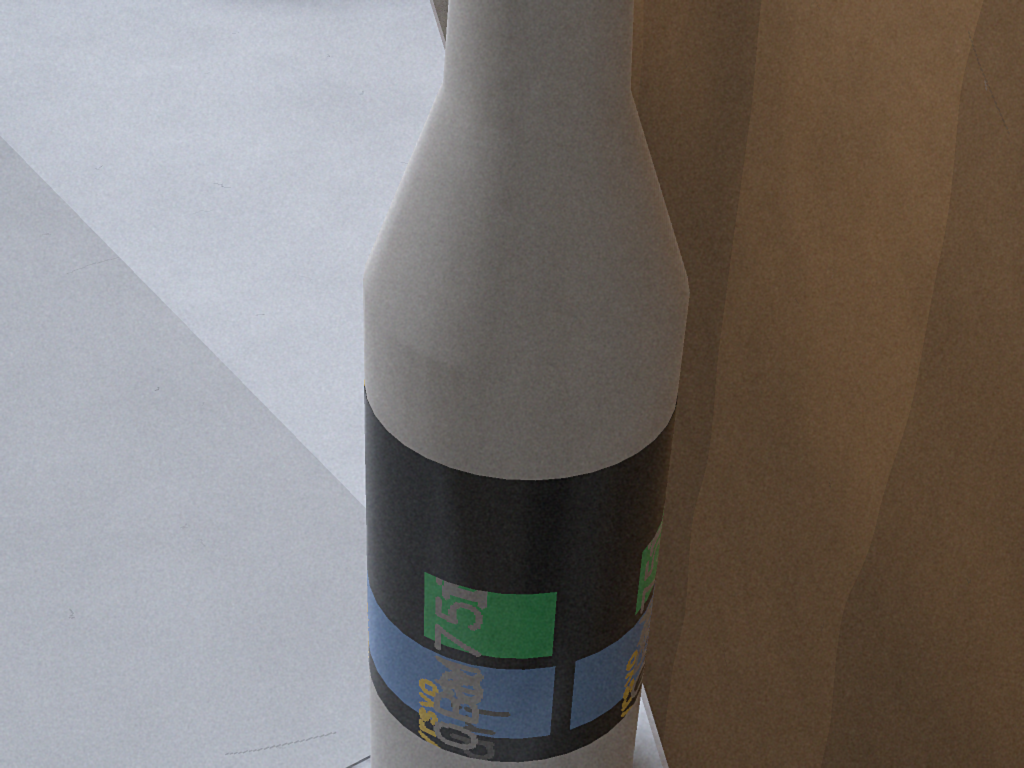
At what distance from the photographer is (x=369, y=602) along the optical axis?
1.158ft

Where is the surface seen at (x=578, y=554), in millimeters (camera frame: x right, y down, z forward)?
(12, 32, 317)

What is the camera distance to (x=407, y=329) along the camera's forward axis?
0.969 ft

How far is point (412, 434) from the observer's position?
12.07 inches

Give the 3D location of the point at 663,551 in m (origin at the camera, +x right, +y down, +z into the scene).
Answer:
(0.085, 0.093, 0.952)

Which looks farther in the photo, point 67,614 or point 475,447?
point 67,614

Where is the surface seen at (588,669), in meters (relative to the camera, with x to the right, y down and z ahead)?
(0.015, 0.057, 0.338)

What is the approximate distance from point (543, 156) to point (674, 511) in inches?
25.83

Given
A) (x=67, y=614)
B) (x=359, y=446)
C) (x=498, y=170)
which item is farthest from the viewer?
(x=359, y=446)

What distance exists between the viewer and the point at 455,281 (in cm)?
28.8

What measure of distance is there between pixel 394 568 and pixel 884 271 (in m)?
0.318

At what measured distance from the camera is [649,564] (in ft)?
1.107

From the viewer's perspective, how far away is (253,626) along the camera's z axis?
43.2 centimetres

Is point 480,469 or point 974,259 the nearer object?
point 480,469

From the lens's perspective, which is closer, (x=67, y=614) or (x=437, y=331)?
(x=437, y=331)

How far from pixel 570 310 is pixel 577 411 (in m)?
0.019

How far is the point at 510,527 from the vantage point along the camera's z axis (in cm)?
31.0

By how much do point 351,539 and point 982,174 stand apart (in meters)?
0.221

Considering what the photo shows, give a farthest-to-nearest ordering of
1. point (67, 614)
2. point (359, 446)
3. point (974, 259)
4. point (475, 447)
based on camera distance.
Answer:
point (974, 259) → point (359, 446) → point (67, 614) → point (475, 447)

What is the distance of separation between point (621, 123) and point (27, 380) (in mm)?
282

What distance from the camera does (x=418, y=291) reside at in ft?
0.960

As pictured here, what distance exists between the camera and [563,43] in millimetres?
269

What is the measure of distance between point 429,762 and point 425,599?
0.152 feet
